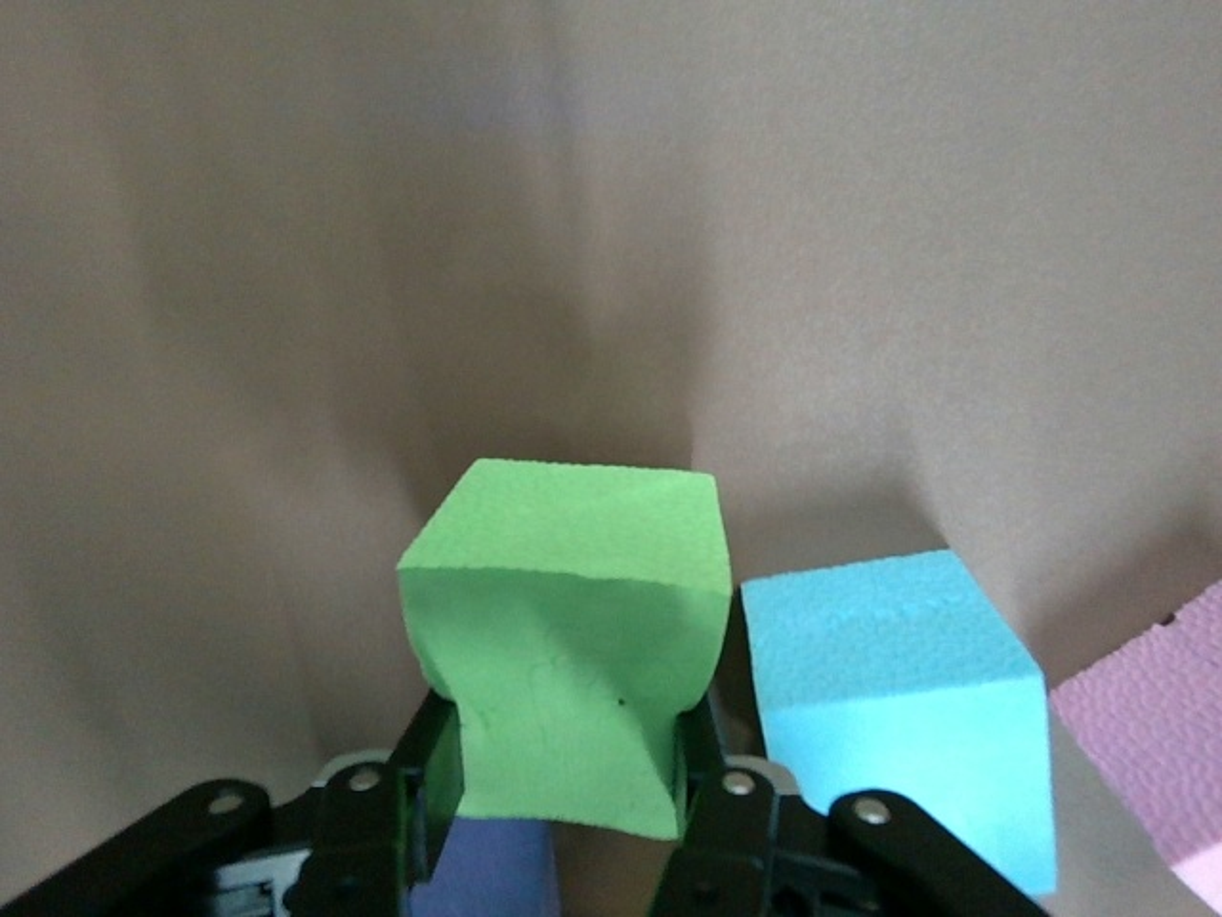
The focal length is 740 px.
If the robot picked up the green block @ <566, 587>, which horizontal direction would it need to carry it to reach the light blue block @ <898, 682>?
Right.
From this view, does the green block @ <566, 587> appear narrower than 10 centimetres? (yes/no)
Yes.
